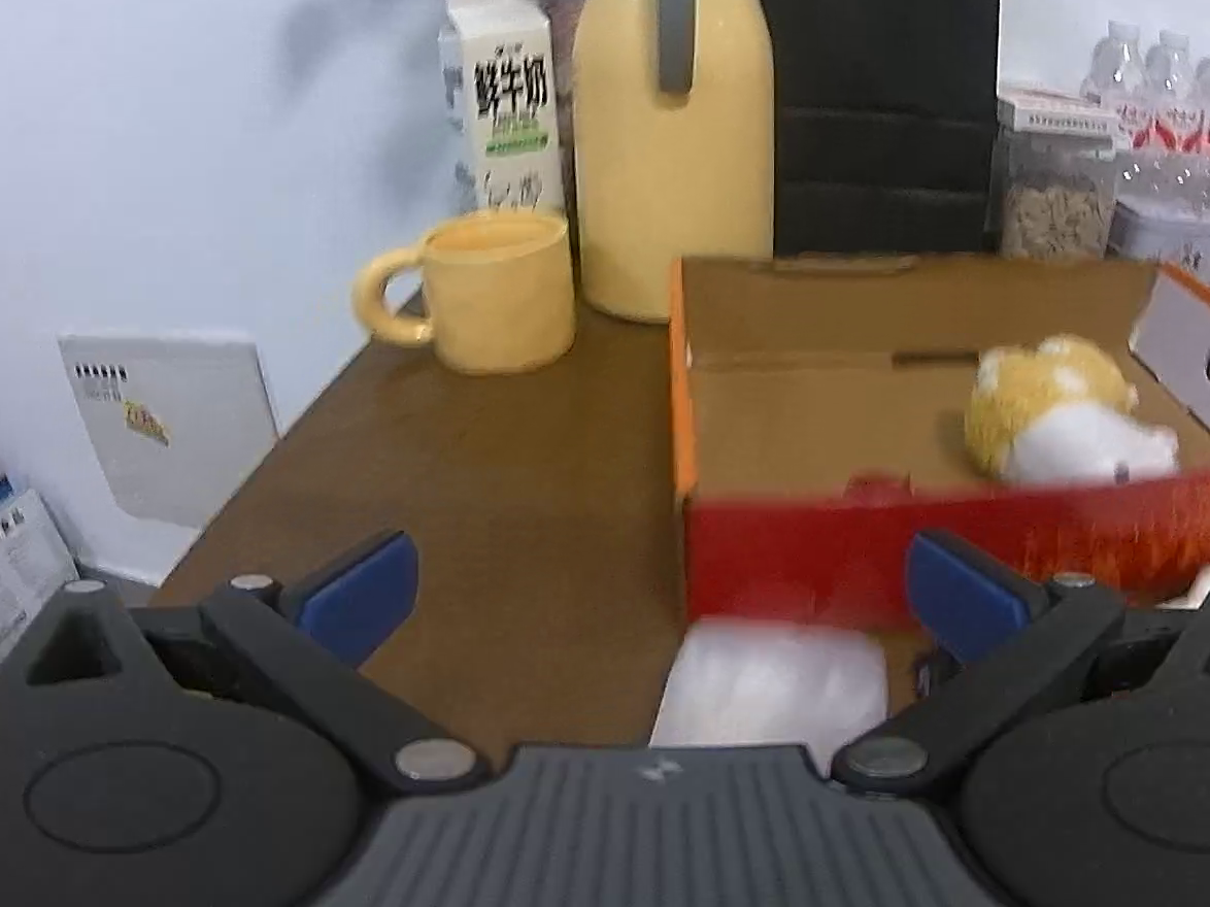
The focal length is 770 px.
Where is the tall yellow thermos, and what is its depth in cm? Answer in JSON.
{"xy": [671, 119], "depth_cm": 46.2}
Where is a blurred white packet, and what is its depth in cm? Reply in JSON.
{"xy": [772, 681], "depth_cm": 20.4}
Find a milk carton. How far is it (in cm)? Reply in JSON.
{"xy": [507, 107], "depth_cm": 55.8}
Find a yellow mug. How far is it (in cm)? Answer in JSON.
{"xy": [486, 307], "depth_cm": 44.6}
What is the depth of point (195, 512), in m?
1.023
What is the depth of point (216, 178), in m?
0.792
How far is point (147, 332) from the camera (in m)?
0.899
